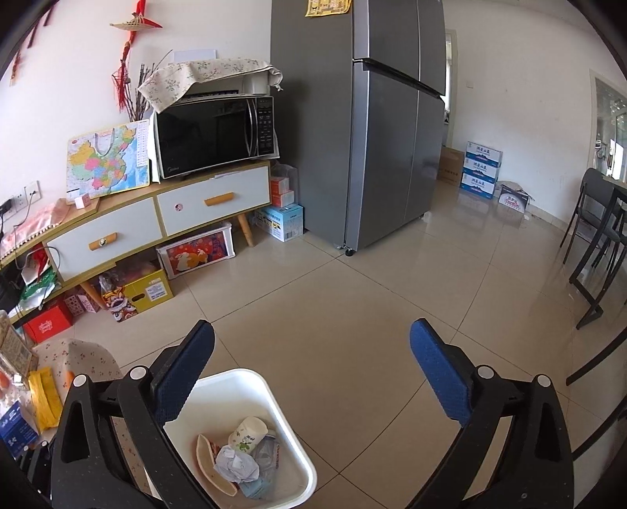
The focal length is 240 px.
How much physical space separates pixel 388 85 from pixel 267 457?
3.945 ft

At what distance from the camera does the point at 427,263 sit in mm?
1040

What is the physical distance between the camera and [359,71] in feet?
2.177

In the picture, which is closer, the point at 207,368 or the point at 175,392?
the point at 175,392

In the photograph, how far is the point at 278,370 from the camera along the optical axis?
612 millimetres

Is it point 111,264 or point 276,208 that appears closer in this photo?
point 111,264

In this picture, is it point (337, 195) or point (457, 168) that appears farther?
point (457, 168)

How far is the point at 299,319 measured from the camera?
0.774 m

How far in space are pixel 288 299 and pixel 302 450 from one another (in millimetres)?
633

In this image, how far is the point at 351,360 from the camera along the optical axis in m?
0.640

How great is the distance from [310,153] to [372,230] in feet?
1.434

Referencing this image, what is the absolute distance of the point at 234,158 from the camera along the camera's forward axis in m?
0.822

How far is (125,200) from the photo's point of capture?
638 mm

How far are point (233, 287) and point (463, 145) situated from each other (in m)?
2.841

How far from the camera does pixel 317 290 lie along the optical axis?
0.897 meters

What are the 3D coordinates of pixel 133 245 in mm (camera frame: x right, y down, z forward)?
(-662, -36, 708)

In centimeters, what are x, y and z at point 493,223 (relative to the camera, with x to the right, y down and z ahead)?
(139.8, -24.7, 148.8)
